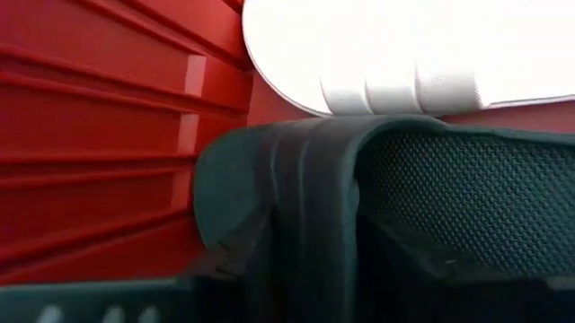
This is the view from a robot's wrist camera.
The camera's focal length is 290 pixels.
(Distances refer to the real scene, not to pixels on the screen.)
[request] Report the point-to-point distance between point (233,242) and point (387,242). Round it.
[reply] 0.04 m
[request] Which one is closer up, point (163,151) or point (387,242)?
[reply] Point (387,242)
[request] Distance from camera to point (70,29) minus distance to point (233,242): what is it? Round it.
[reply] 0.03 m
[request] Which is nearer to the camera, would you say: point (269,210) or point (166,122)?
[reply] Point (269,210)
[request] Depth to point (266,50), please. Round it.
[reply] 0.16 m
